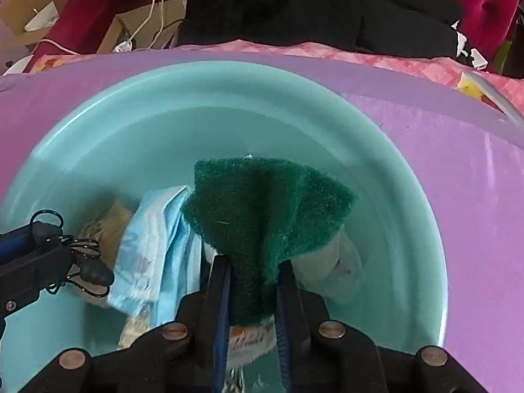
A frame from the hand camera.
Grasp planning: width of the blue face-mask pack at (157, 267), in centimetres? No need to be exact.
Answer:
I'd say 5 cm.
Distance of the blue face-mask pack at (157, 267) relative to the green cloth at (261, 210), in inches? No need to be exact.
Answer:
Roughly 4 in in a straight line.
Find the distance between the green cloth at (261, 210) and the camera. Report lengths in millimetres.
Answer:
I'd say 109 mm.
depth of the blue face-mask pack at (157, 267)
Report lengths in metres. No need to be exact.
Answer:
It's roughly 0.18 m from the lens.
